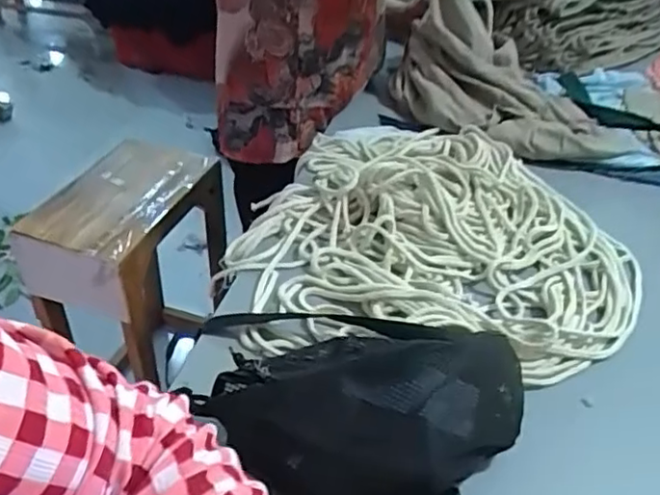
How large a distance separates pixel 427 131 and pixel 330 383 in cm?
52.3

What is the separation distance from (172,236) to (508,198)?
135.9cm

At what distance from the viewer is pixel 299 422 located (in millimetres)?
487

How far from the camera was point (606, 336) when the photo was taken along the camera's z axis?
2.121 feet

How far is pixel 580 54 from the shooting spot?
3.708 ft

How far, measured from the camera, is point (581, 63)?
113.9 centimetres

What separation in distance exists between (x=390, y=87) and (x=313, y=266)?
1.505ft

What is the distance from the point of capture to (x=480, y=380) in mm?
520

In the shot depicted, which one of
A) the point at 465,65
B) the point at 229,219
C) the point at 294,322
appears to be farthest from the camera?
the point at 229,219

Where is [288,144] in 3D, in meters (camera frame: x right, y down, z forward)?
(-0.065, -0.160, 0.985)

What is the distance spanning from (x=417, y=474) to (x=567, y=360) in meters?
0.235

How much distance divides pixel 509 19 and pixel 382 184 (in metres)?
0.553

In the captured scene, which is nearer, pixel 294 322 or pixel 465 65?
pixel 294 322

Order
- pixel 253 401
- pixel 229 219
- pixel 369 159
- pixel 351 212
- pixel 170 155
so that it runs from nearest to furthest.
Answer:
1. pixel 253 401
2. pixel 351 212
3. pixel 369 159
4. pixel 229 219
5. pixel 170 155

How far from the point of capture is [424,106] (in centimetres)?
97.6

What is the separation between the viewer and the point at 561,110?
0.951m

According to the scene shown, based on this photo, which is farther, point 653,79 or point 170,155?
point 170,155

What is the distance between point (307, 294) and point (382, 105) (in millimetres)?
466

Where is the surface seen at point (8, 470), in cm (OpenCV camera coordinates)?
(-10.8, 7.5, 21.0)

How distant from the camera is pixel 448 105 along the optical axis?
95.6cm

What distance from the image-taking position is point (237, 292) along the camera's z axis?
2.478ft

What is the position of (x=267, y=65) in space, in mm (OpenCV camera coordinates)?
(-92, -268, 927)
